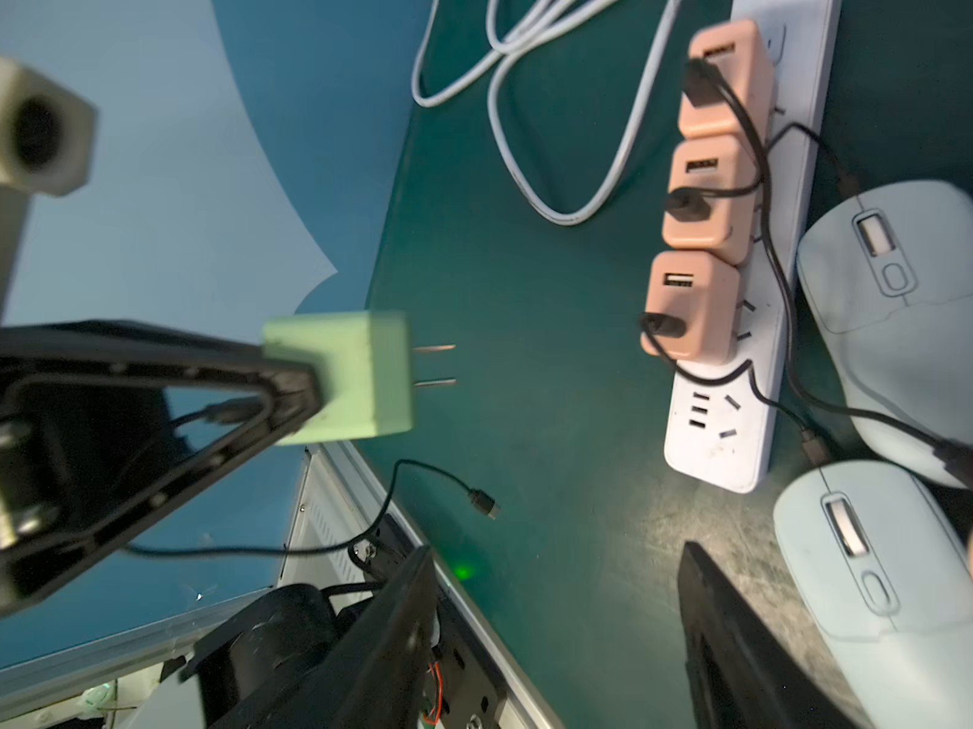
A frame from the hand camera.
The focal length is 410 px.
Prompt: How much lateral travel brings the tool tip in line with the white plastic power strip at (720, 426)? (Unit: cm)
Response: 8.1 to the right

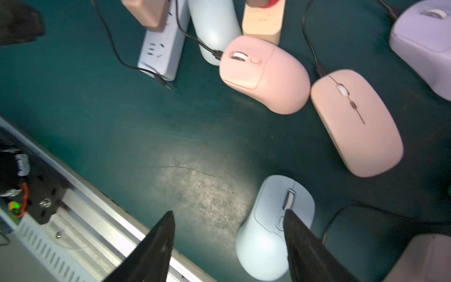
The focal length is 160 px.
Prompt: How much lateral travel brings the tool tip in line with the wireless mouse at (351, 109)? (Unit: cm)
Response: 13.4 to the right

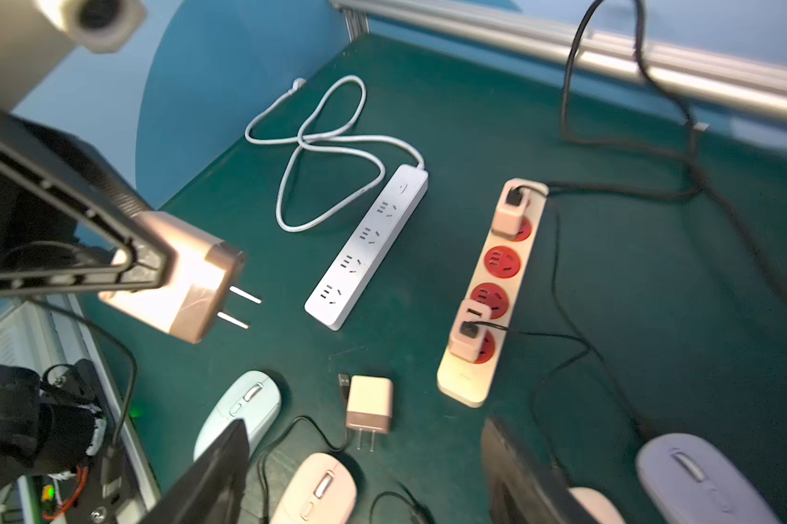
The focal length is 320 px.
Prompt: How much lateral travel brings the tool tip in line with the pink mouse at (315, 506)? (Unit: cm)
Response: 3.7 to the left

